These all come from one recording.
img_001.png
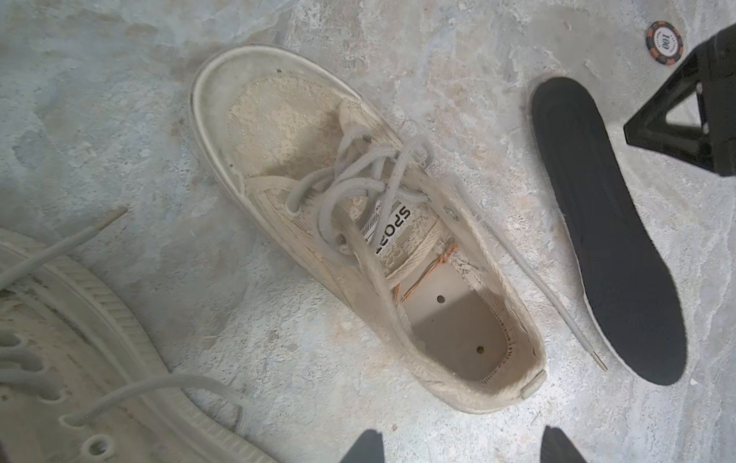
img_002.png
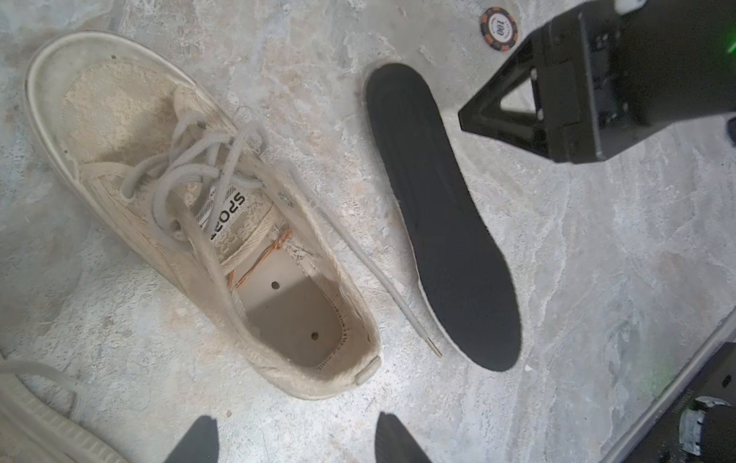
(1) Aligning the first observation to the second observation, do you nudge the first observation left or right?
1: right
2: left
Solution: 2
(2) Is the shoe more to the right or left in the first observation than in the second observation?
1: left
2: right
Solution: 2
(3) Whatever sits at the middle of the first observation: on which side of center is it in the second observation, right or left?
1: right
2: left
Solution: 2
